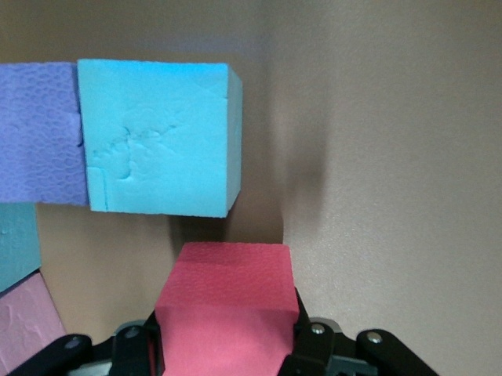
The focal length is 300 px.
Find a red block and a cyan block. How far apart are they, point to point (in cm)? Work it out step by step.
Red block: pixel (227, 305), depth ≈ 12.1 cm
Cyan block: pixel (162, 121), depth ≈ 12.0 cm
Difference across the image ≈ 7.8 cm
Depth difference = 12.1 - 12.0 = 0.1 cm
Distance = √(difference across the image² + depth difference²) = √(7.8² + 0.1²) = 7.8 cm
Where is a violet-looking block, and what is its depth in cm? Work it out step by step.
Location: (42, 162)
Edge pixels: (43, 63), (43, 202)
Apparent span = 202 - 63 = 139 px
True span ≈ 5.6 cm
Depth = focal length × true span / apparent span = 300 × 5.6 / 139 = 12.1 cm
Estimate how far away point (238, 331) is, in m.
0.122
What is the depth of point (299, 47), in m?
0.164
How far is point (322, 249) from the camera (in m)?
0.188
